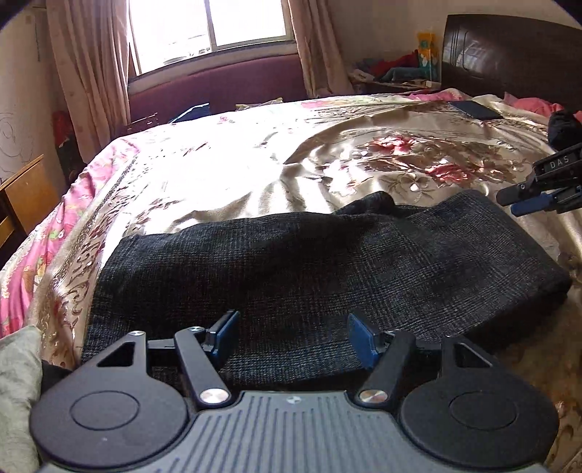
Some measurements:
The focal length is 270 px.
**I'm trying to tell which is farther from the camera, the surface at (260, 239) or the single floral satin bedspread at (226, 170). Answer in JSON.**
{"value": "single floral satin bedspread at (226, 170)"}

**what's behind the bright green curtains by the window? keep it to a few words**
the curtains are pinkish-beige, not green

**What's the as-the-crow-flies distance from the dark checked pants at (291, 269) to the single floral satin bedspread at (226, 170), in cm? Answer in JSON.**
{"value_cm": 31.8}

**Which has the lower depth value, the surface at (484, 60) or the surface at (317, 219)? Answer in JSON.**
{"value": "surface at (317, 219)"}

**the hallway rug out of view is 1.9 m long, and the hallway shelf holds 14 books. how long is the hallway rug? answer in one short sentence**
the hallway rug is 1.9 m long.

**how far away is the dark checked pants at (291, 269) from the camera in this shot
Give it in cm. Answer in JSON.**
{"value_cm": 20.4}

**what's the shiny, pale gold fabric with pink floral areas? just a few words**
a satiny bedspread

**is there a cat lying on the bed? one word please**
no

